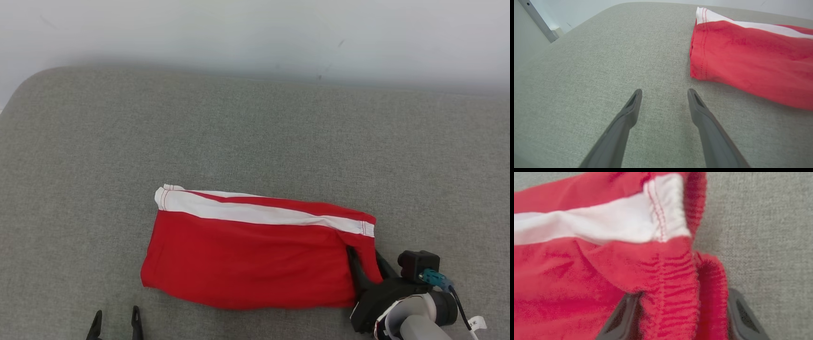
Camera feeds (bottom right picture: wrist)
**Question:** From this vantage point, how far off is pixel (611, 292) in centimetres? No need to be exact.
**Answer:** 12 centimetres.

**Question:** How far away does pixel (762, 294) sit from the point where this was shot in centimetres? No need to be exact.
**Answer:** 9 centimetres.

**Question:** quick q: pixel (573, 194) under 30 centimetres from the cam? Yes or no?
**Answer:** Yes.

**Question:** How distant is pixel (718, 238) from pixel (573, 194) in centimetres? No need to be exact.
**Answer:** 8 centimetres.

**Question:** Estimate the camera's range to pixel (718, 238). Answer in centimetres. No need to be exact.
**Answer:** 12 centimetres.

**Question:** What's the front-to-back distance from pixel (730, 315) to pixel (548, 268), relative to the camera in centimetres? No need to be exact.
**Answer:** 4 centimetres.

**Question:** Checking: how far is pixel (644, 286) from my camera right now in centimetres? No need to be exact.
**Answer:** 10 centimetres.

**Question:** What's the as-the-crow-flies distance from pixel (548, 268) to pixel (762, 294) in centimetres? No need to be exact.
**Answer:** 10 centimetres.

